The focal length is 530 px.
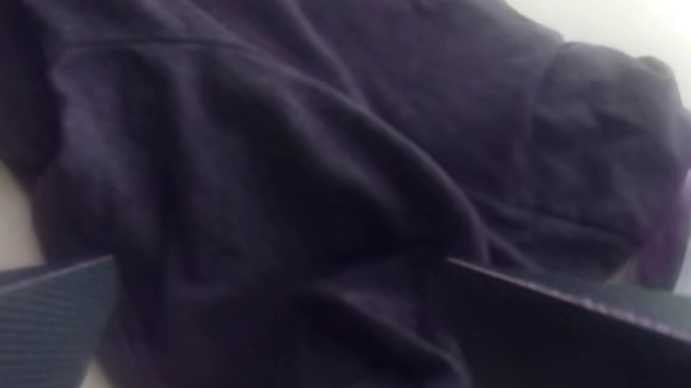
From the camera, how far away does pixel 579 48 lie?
20.4 centimetres

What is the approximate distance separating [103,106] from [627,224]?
200 mm

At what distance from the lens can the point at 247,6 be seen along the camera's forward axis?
0.664 feet

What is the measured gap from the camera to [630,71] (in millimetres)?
203

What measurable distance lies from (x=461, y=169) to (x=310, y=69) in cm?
6.9

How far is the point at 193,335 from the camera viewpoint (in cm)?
17.5

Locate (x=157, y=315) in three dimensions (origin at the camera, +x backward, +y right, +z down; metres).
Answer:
(-0.175, -0.065, 0.044)

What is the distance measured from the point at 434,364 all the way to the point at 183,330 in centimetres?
8.6

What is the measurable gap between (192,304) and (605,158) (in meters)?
0.165

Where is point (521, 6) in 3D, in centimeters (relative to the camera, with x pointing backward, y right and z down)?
(-24.2, 9.0, -9.1)

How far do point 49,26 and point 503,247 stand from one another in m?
0.189

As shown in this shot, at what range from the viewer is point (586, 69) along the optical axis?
20.0 centimetres

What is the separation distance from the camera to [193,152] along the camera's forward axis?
0.171m

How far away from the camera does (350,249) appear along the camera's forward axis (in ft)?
0.584

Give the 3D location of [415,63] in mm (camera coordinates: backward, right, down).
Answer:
(-204, 29, -51)

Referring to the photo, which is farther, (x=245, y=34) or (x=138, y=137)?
(x=245, y=34)

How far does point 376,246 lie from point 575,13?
17.3 centimetres

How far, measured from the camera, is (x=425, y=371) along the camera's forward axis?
0.507ft

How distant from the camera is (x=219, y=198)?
17.3cm

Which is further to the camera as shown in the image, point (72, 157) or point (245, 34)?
point (245, 34)
